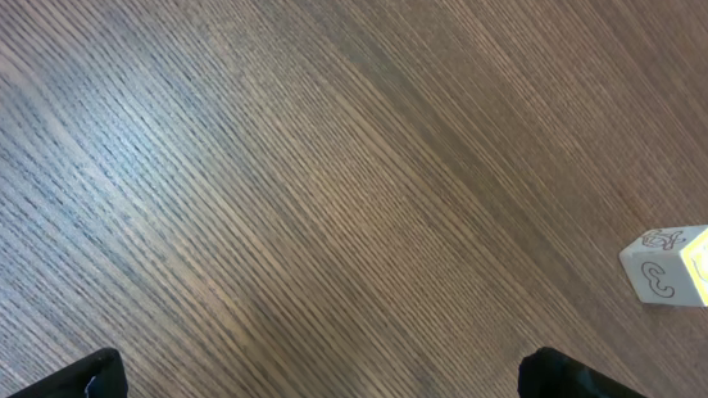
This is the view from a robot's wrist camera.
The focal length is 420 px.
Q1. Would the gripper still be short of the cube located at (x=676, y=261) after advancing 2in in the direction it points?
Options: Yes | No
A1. Yes

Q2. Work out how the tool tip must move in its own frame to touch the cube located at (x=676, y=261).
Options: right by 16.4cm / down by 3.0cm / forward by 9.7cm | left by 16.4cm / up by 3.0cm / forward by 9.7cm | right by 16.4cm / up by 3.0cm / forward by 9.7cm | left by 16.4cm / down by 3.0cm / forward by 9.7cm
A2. right by 16.4cm / down by 3.0cm / forward by 9.7cm

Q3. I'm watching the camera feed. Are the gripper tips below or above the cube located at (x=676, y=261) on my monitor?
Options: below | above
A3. below

